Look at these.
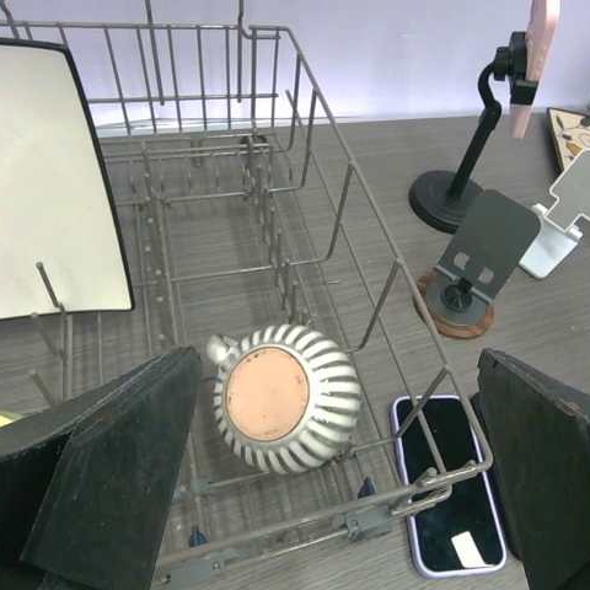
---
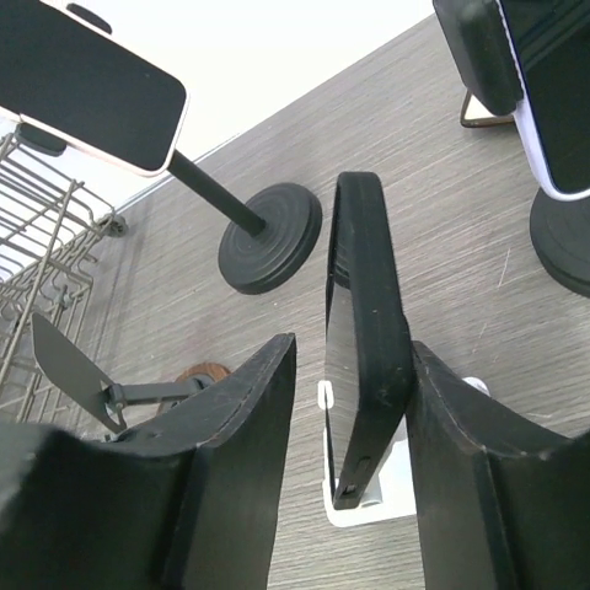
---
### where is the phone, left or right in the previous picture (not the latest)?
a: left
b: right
b

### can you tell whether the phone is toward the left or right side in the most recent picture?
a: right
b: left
b

